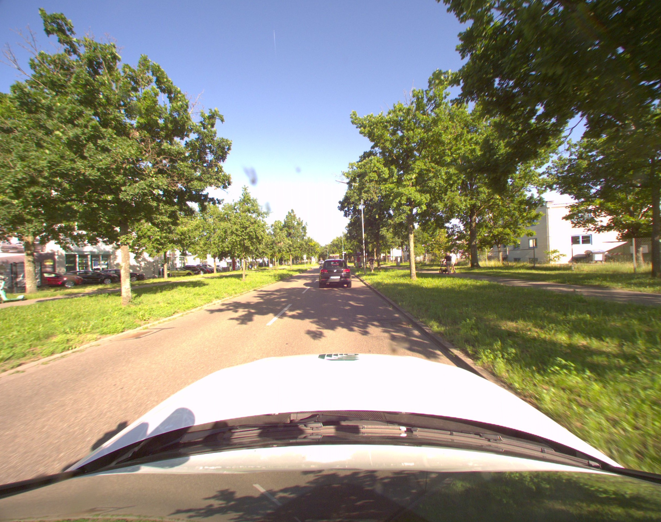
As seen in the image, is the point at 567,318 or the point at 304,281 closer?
the point at 567,318

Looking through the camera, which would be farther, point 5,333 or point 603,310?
point 5,333

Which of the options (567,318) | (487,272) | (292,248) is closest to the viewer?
(567,318)

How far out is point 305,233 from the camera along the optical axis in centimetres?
4566

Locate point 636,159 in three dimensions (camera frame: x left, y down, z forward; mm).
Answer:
(-4498, -1465, 3687)

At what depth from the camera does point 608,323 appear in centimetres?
463

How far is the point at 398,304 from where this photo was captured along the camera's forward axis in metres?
7.80

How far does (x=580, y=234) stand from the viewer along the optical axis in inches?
1084

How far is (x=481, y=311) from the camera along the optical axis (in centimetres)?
628

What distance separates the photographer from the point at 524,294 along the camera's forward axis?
801 centimetres

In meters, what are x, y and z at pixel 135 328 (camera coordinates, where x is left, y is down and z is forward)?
(5.26, 1.79, 6.51)

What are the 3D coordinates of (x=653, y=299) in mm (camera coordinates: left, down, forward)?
(-8243, 1011, 6407)

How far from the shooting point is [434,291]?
9668 millimetres

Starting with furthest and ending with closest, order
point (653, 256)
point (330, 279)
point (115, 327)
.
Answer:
1. point (653, 256)
2. point (330, 279)
3. point (115, 327)

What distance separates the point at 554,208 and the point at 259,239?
32.6 m

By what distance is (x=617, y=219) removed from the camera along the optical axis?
1367cm

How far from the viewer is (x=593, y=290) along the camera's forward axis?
815cm

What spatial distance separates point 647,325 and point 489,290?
16.6ft

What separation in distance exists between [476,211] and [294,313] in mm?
20259

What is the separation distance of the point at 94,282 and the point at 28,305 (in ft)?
58.3

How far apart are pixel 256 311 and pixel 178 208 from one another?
5944mm

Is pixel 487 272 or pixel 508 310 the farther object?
pixel 487 272

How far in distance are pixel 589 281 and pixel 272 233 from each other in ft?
100
